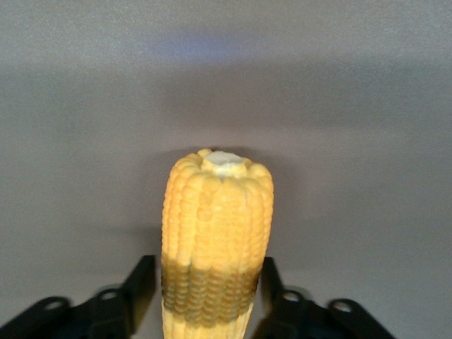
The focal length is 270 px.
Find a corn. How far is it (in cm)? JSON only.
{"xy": [219, 195], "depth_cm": 10.8}
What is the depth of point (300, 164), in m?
0.147
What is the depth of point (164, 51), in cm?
12.7
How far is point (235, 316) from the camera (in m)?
0.131
